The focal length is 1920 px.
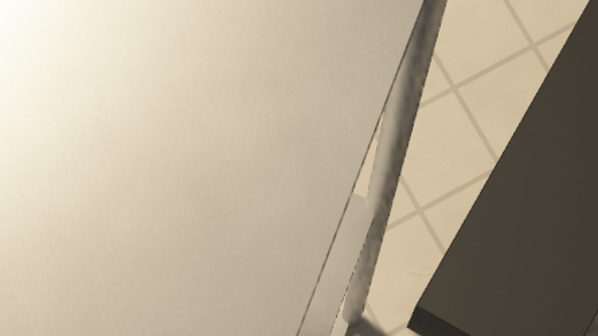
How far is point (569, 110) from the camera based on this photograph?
3.166 ft

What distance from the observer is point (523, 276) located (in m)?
0.944

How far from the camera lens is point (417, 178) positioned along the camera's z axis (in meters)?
1.024

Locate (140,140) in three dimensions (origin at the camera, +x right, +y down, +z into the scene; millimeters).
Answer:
(-39, -7, 480)

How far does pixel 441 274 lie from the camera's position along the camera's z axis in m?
0.944

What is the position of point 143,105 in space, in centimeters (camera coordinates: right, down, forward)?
(-3.9, -1.6, 48.2)

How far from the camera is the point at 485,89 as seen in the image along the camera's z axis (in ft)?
3.400

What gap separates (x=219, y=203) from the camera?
0.476m

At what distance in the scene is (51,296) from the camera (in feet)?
1.543

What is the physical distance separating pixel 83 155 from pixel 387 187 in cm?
23.3

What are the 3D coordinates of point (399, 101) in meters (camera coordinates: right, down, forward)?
(0.031, -0.020, 0.588)

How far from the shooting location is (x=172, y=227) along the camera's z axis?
1.558 ft

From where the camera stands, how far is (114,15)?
1.601 feet
